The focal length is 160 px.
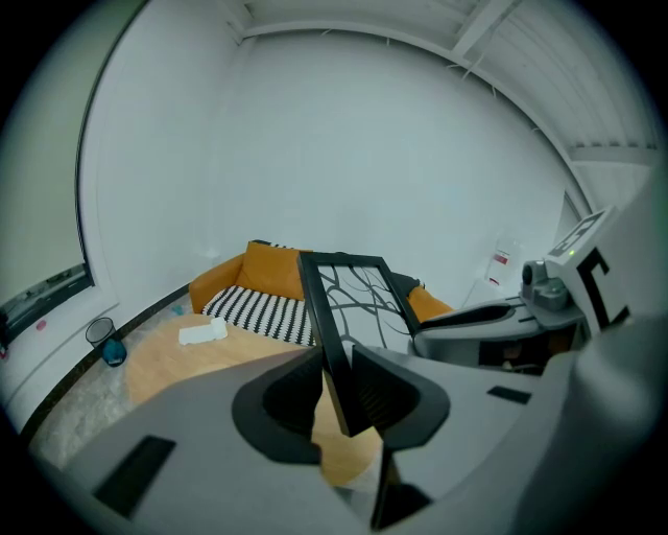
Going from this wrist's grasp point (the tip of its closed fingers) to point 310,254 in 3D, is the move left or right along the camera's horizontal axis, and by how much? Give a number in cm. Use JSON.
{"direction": "left", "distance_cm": 3.0}

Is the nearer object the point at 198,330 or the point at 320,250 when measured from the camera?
the point at 198,330

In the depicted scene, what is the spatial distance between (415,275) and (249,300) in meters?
1.339

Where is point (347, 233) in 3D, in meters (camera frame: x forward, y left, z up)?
(1.234, -0.107, 0.271)

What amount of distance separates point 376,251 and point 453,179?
903 millimetres

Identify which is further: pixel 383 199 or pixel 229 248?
pixel 229 248

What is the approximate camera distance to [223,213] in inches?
48.79

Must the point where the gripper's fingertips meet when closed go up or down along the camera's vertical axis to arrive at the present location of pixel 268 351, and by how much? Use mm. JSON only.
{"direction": "down", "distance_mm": 304}

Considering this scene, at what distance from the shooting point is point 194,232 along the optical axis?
127.2 cm

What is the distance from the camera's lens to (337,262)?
0.500ft

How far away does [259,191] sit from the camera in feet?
3.822

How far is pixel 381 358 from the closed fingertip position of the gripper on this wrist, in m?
0.033

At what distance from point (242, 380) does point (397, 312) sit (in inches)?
5.32

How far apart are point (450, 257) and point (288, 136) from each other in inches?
67.14

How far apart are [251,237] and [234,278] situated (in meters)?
0.422

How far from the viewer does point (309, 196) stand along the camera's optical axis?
1160mm

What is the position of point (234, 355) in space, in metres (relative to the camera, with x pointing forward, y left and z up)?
(0.525, 0.400, -0.356)

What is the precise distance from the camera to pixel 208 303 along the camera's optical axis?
0.816 m

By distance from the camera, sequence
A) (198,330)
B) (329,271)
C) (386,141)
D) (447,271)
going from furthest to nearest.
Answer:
(447,271), (386,141), (198,330), (329,271)

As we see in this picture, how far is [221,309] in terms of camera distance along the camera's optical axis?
32.54 inches

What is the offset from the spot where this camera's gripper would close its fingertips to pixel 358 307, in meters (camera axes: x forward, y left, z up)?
(0.027, -0.014, 0.018)

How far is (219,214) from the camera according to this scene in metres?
1.244

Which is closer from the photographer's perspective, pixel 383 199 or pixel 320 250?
pixel 383 199

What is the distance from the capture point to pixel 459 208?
1.079 m

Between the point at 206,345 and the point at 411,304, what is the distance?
128.6 centimetres

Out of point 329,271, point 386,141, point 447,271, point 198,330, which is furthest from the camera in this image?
point 447,271

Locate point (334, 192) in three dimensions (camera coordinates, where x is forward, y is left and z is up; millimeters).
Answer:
(1137, -7, 572)
